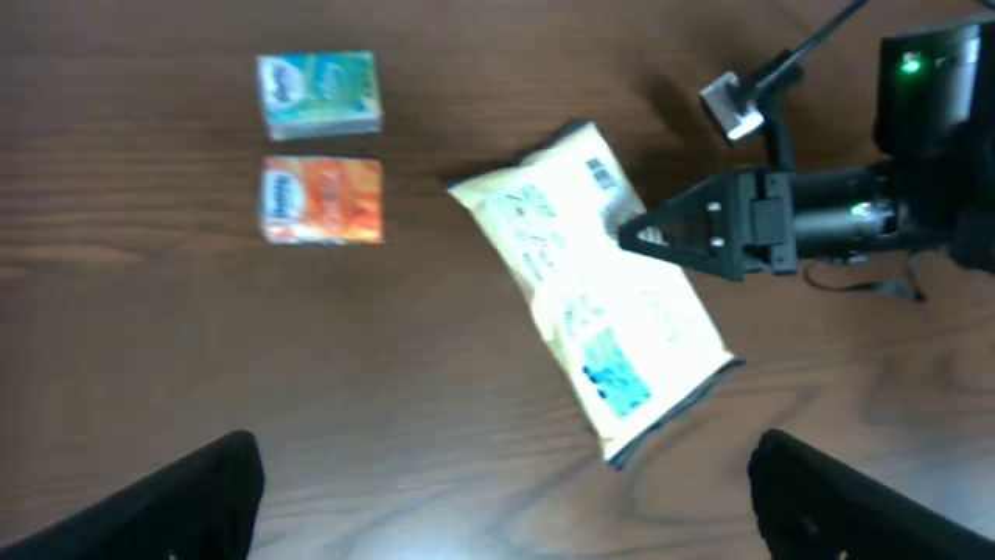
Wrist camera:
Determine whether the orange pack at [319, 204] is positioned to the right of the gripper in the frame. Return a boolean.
false
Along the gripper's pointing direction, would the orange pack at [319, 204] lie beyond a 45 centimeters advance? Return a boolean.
false
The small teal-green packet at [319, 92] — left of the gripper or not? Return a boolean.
true
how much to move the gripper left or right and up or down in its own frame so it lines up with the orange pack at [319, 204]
11.6 centimeters left; 2.6 centimeters down
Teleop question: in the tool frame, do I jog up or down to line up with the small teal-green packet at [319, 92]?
up
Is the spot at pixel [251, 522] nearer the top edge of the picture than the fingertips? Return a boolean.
false
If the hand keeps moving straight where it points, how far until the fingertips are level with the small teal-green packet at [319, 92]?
approximately 28.4 centimeters
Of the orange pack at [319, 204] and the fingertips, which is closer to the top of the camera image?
the orange pack at [319, 204]
